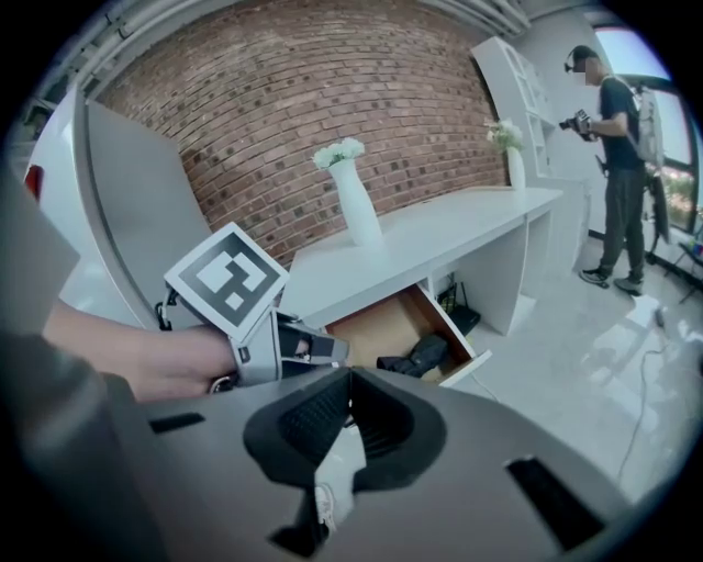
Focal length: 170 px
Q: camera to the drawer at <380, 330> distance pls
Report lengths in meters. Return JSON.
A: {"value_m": 0.482}
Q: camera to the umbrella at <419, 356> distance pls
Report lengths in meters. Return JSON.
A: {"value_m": 0.339}
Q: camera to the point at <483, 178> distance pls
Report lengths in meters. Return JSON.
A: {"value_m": 0.931}
